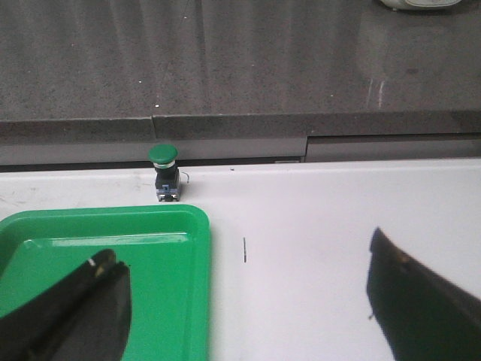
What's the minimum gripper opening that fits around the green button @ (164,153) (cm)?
3.6 cm.
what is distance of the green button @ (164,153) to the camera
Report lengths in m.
0.484 m.
